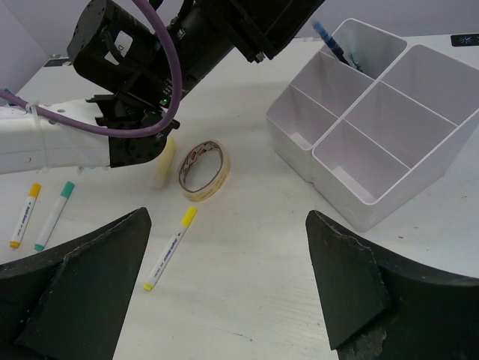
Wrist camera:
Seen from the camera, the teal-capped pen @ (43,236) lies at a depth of 0.450 m.
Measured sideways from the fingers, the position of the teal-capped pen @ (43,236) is 0.299 m left.
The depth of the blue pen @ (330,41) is 0.350 m.
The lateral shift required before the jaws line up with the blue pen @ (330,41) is 0.113 m right.
